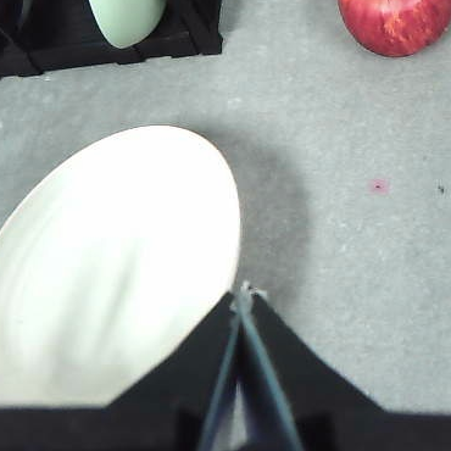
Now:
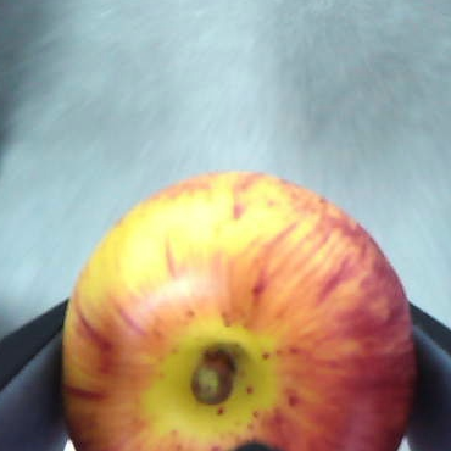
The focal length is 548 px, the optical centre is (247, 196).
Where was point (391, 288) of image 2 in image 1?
moved
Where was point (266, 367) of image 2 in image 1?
out of view
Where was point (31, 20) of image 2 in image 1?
out of view
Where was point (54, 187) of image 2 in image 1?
[254, 50]
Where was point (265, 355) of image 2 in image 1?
out of view
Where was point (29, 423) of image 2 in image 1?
on the gripper
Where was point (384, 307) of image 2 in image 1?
moved
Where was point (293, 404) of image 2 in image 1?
out of view
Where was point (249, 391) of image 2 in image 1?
out of view
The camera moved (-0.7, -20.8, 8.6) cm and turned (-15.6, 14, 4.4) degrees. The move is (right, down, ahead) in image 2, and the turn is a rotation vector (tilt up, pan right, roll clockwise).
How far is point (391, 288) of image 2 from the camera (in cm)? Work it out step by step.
Same point in image 1: it moved, so can't triangulate
Depth by eye: about 9.7 cm
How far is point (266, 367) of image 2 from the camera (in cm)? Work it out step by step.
Same point in image 1: out of view, so can't triangulate
Depth by eye: about 8.8 cm
